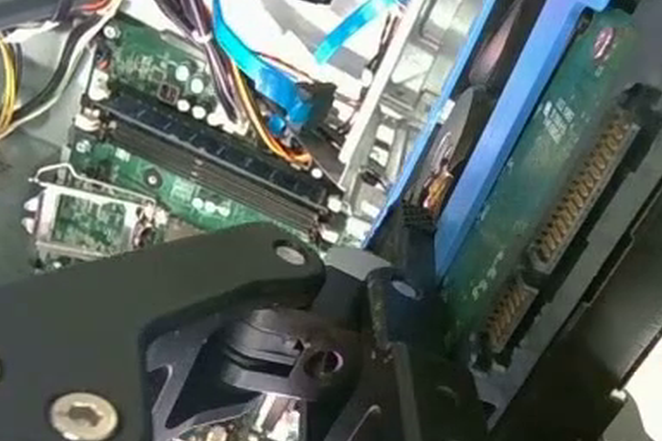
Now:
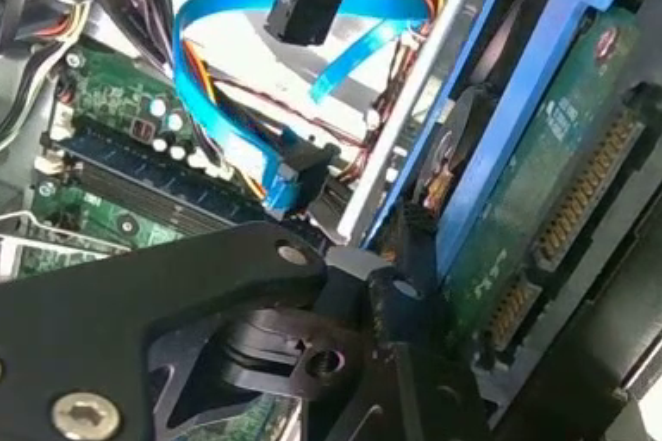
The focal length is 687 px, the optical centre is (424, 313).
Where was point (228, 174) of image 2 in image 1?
[243, 130]
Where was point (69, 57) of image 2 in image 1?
[107, 29]
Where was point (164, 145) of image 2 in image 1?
[187, 106]
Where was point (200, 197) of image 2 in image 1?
[218, 150]
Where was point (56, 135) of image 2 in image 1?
[94, 95]
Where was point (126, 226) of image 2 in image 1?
[152, 179]
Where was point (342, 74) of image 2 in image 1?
[340, 41]
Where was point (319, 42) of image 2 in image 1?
[328, 1]
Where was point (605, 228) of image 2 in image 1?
moved
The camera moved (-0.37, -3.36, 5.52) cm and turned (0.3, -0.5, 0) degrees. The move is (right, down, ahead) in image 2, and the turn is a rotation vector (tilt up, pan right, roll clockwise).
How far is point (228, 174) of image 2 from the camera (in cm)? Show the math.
Same point in image 1: (243, 130)
Lens distortion: small
Corrected for the turn = (243, 130) rotated by (-0.3, 0.5, 0) degrees = (250, 134)
Shift in y = 134 - 174 = -40 px
Pixels from centre = 134 - 313 = -179 px
Depth = (focal length * move down - pixels from centre * move ahead) / shift = (687 * (-3.36) - (-179) * 5.52) / (-40) = (-2308.32 - (-988.08)) / (-40) = -1320.24 / (-40) = 33.0 cm
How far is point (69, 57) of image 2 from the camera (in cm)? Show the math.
Same point in image 1: (107, 29)
Lens distortion: small
Corrected for the turn = (107, 29) rotated by (-0.3, 0.5, 0) degrees = (115, 34)
Shift in x = 115 - 69 = 46 px
Pixels from centre = 115 - 424 = -309 px
Depth = (focal length * move right - pixels from centre * move ahead) / shift = (687 * (-0.37) - (-309) * 5.52) / 46 = (-254.19 - (-1705.68)) / 46 = 1451.49 / 46 = 31.6 cm
